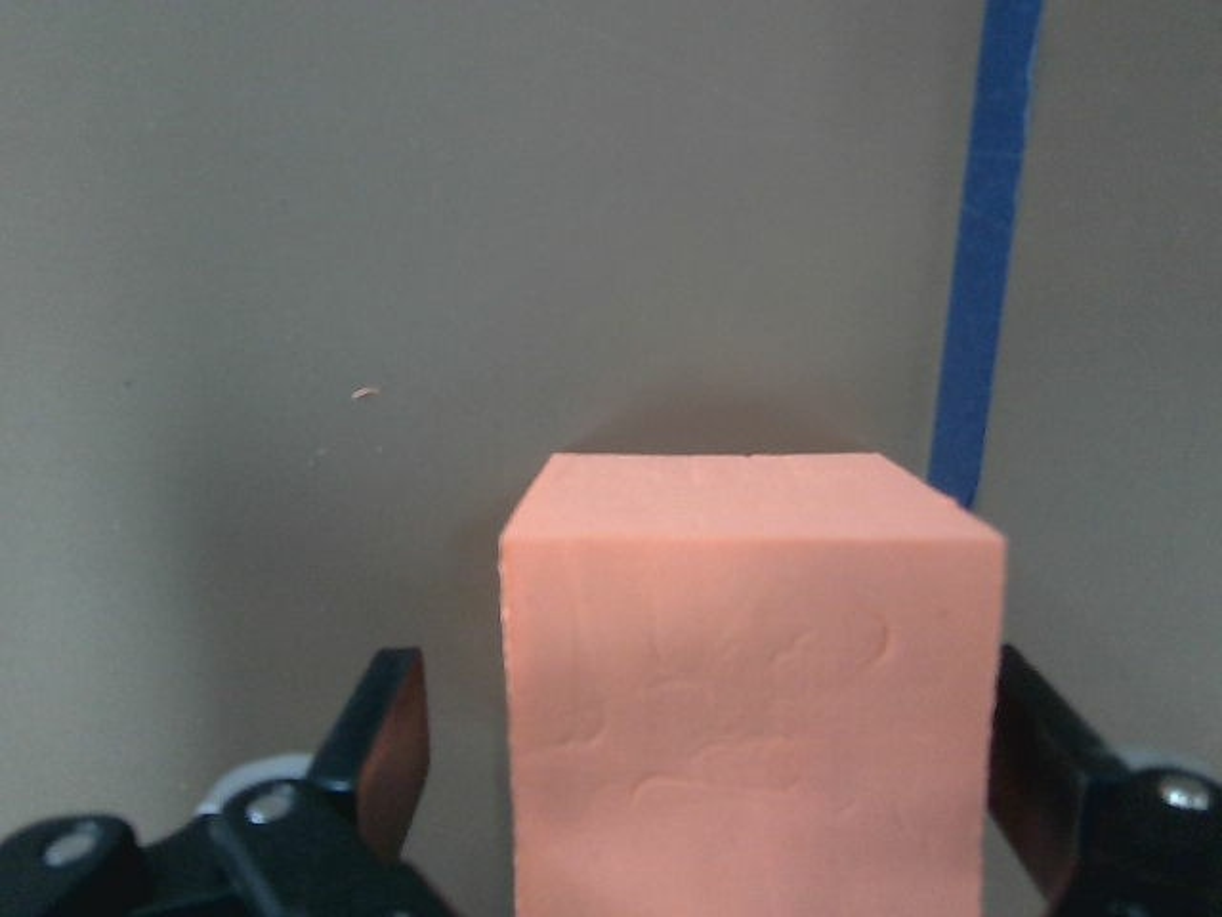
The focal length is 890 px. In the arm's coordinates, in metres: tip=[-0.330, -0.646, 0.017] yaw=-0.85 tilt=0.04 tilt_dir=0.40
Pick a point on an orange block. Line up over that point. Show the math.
Orange block: at (753, 640)
Spot straight below the gripper: (690, 672)
Gap right in the picture ≈ 0.006 m
Gap up in the picture ≈ 0.023 m
Picture right, in the arm's axes = (cos(yaw), sin(yaw)) = (cos(-0.85), sin(-0.85)) = (0.660, -0.751)
Picture up, in the arm's axes = (-sin(yaw), cos(yaw)) = (0.751, 0.660)
Move = gap right · picture right + gap up · picture up = 0.006 · (0.660, -0.751) + 0.023 · (0.751, 0.660) = (0.021, 0.011) m
Target = tip + move = (-0.330, -0.646) + (0.021, 0.011) = (-0.309, -0.635) m
Length of the move = √(0.021² + 0.011²) = 0.024 m
Lined up to begin with (within 0.02 m)? 0.024 ≥ 0.02, so no
